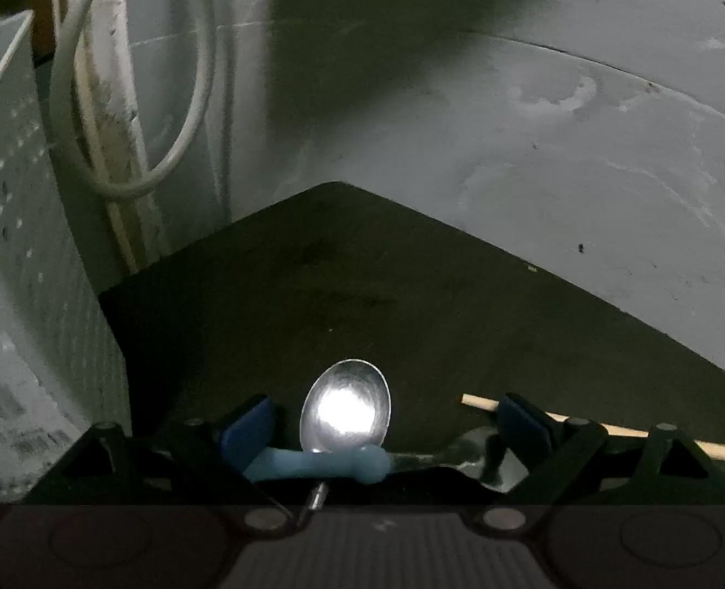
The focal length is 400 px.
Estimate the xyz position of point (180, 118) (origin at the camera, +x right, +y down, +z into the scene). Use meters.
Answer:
(-0.224, -0.214, 0.427)

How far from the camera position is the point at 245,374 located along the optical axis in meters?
0.18

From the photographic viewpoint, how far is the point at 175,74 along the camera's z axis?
38.9 cm

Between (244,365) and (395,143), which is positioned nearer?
(244,365)

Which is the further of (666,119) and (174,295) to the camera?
(174,295)

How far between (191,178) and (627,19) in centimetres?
49.5

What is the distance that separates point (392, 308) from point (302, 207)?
0.13 metres

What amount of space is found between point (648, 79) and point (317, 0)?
0.25 metres

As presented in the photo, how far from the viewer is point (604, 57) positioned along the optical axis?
0.522 feet

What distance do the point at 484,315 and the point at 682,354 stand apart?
0.13 m

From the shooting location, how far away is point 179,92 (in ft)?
1.33

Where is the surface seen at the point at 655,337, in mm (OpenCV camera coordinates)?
(177, 26, 200)

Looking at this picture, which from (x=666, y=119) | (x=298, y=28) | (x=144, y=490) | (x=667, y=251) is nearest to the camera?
(x=144, y=490)

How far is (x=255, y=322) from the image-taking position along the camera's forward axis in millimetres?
206

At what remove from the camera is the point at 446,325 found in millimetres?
208

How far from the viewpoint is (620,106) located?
167 millimetres

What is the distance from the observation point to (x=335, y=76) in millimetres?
291

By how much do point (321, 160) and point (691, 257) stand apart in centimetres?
30.0

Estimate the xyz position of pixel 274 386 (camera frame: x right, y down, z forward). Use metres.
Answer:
(-0.039, 0.041, 0.175)

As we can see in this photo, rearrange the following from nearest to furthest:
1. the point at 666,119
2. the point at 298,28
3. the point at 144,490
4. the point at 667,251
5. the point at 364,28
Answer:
the point at 144,490 → the point at 666,119 → the point at 667,251 → the point at 364,28 → the point at 298,28

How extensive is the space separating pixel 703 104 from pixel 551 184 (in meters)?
0.11

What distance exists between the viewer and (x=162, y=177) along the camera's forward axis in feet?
1.22

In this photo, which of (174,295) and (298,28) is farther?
(298,28)
